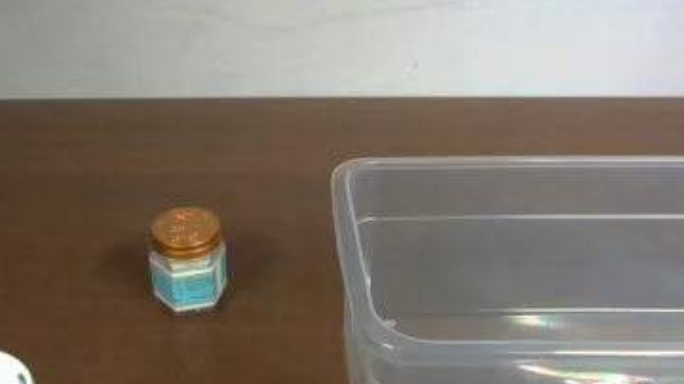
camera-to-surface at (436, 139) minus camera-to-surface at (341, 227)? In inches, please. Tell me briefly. Estimated 11.4 in.
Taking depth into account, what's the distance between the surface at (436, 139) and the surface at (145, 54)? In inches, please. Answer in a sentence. They're about 11.3 in apart.
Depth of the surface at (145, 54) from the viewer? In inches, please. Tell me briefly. 22.9 in.
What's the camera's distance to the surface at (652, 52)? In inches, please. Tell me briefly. Around 25.1 in.
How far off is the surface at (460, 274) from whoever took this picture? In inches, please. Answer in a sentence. The depth is 13.7 in.
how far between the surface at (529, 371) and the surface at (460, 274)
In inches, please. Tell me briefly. Around 5.3 in, point to point.
